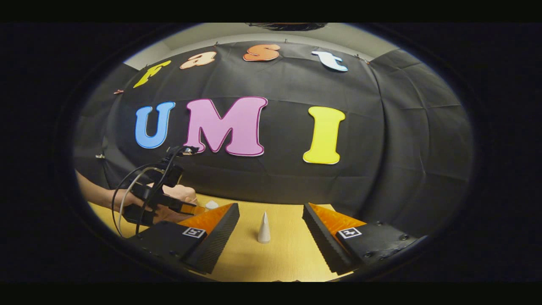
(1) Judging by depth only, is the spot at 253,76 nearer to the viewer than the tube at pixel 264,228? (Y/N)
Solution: N
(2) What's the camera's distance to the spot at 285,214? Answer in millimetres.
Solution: Estimated at 525 mm.
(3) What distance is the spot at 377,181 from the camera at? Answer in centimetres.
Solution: 54.8 cm, roughly.
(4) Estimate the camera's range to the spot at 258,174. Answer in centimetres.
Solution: 53.6 cm.
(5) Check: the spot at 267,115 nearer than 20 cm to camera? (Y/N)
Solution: N
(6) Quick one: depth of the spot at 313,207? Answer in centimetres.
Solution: Close to 12.8 cm.
